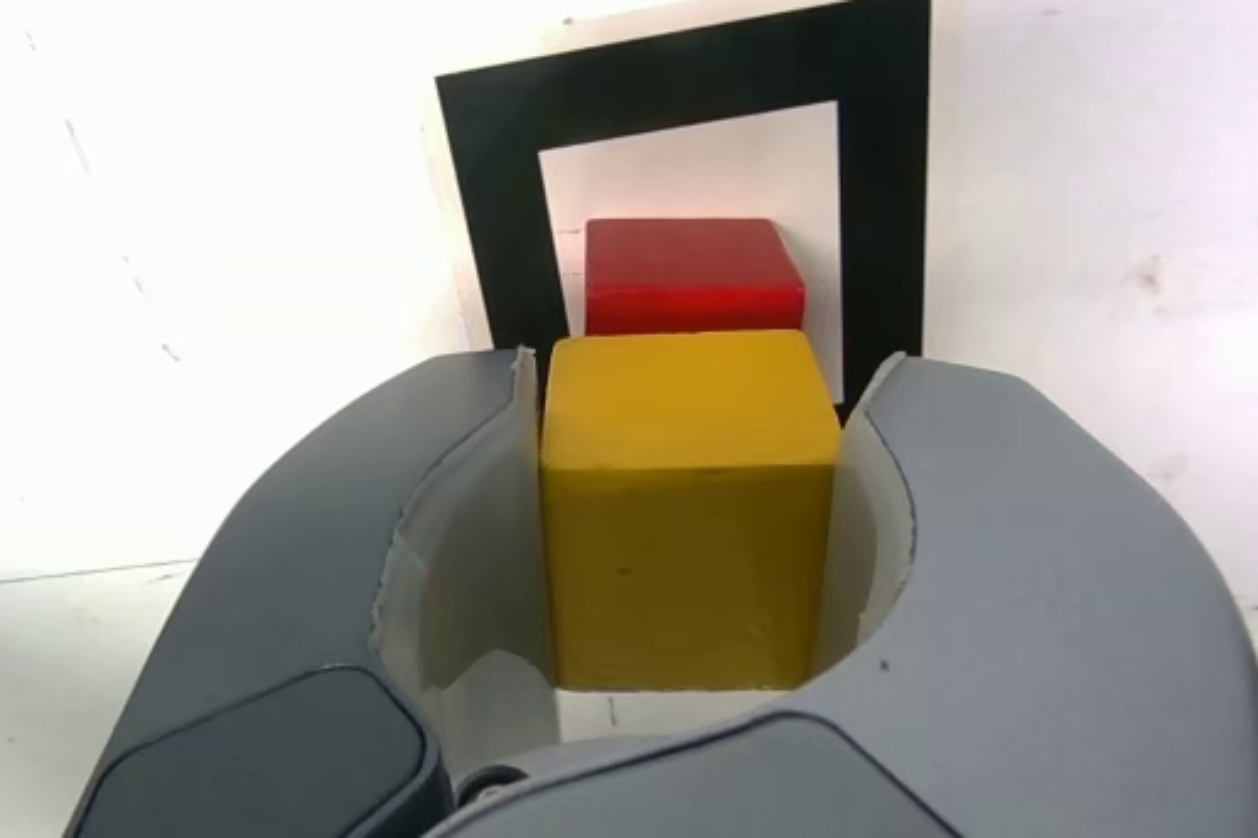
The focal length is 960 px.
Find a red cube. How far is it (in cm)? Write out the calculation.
Pixel: (659, 276)
Edge pixels: (586, 276), (799, 276)
Size in pixels = 799 - 586 = 213 px
Actual size ≈ 3.9 cm
Distance = focal length * actual size / size in pixels = 960 * 3.9 / 213 = 17.6 cm
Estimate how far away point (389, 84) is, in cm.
19.5
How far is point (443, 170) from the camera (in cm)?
20.4
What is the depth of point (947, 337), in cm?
21.8
